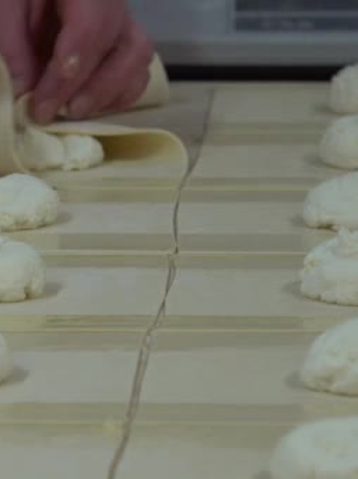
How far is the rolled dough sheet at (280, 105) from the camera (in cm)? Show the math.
Edge pixels: (211, 113), (334, 115)
True span: about 8.1 cm
Span in pixels = sqrt((334 - 211)^2 + (115 - 113)^2) = 123 px
Focal length: about 2190 px
Distance = focal length * true span / span in pixels = 2190 * 8.1 / 123 = 144.2 cm
